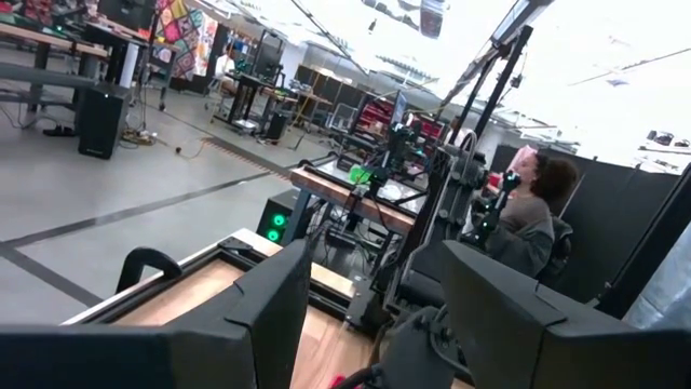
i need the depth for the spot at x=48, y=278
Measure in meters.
1.667

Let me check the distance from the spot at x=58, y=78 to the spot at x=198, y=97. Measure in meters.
3.676

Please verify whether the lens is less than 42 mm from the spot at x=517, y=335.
No

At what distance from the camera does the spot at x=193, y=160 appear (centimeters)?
414.1

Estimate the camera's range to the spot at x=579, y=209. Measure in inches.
144.5

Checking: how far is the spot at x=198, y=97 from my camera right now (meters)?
6.673

